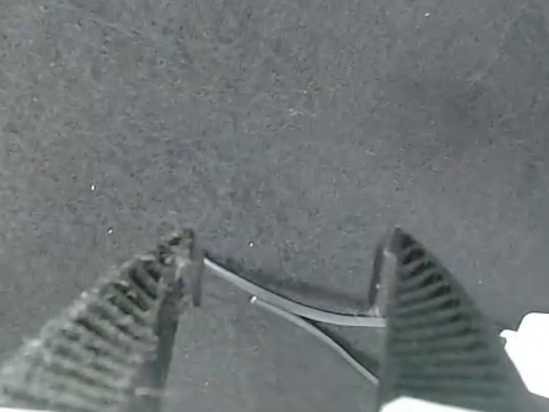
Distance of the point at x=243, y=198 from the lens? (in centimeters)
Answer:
21.4 centimeters
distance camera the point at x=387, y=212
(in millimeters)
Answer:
220 millimeters
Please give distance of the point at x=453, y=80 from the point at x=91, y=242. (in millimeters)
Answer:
149 millimeters
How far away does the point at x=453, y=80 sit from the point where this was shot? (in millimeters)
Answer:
200 millimeters
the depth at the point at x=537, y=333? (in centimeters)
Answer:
24.5 centimeters
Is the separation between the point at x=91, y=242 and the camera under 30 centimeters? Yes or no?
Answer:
yes
